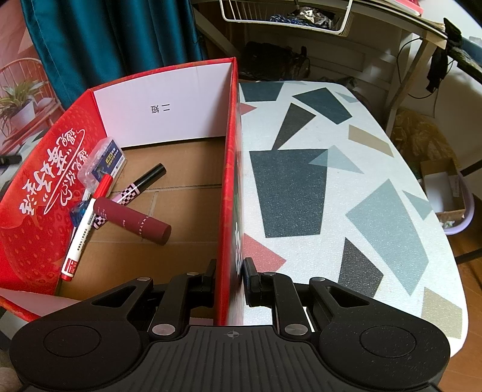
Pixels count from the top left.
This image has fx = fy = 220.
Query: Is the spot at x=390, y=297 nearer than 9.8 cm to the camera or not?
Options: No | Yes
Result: No
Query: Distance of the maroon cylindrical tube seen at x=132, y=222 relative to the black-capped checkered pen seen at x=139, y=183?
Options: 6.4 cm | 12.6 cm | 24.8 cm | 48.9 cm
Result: 6.4 cm
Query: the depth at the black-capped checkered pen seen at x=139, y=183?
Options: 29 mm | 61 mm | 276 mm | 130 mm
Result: 276 mm
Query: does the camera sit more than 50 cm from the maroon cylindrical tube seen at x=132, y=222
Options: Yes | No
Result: No
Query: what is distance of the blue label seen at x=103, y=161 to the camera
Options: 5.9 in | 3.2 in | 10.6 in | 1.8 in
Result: 10.6 in
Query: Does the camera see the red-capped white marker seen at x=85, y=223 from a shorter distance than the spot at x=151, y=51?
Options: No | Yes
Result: Yes
